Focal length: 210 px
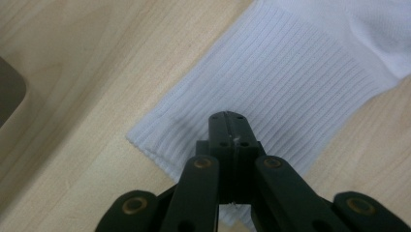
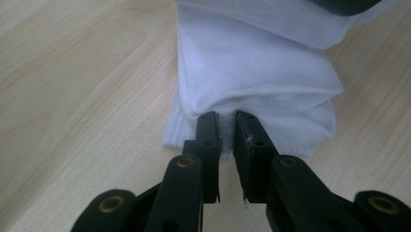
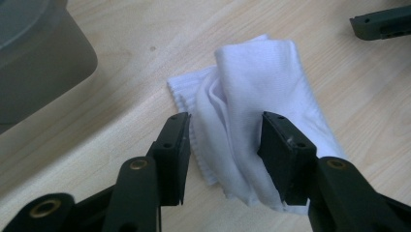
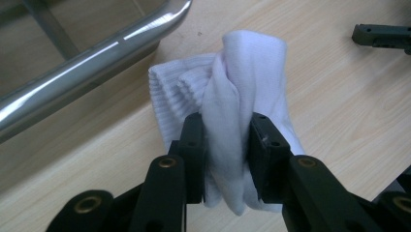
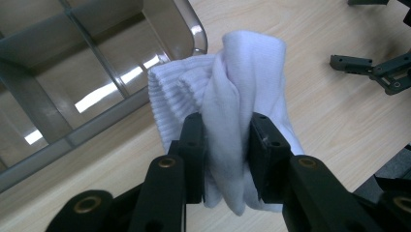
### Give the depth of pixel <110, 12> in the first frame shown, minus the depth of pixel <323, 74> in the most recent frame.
-14.0 centimeters

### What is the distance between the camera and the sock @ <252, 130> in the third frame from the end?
Approximately 9.7 centimeters

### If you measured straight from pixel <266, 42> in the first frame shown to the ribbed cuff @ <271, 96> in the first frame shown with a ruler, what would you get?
Approximately 2.8 centimeters

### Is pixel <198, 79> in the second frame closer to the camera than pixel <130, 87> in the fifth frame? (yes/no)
Yes

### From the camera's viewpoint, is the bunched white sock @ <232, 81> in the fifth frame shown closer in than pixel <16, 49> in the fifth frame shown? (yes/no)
Yes

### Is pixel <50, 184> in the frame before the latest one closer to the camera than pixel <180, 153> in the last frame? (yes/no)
No

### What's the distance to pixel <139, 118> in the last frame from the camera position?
Approximately 20.4 centimeters

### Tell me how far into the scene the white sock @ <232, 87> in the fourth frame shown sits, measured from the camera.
Approximately 9.4 centimeters

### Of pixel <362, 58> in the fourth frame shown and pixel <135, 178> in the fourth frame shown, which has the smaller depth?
Pixel <135, 178> in the fourth frame shown

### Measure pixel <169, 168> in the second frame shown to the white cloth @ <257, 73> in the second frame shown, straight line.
Approximately 7.2 centimeters

